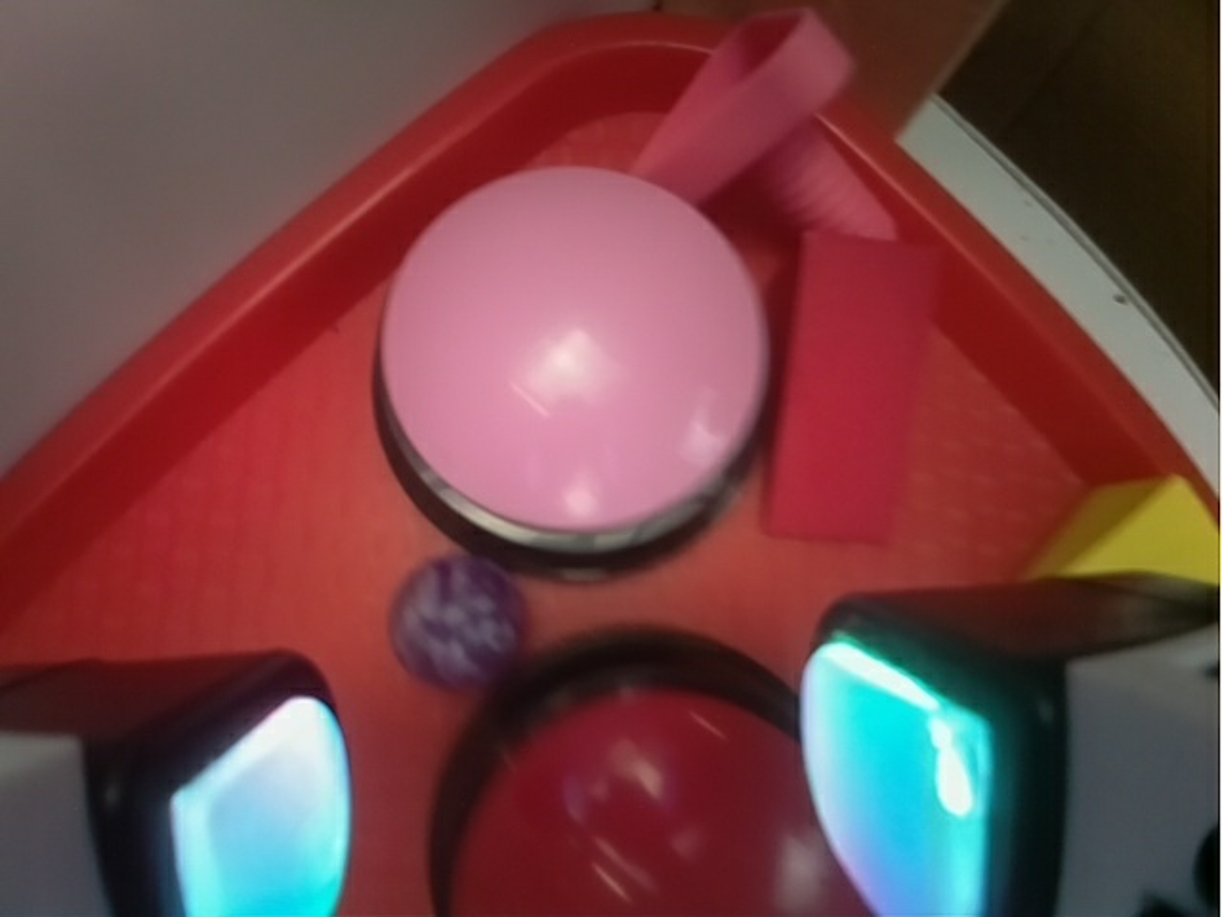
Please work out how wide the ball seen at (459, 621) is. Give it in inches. 1.1 in or so.
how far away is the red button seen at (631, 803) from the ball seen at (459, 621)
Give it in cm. Roughly 4.5 cm in a straight line.
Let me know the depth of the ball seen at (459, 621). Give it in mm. I'd estimate 121 mm.
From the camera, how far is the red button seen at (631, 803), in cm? It's roughly 10.6 cm from the lens.
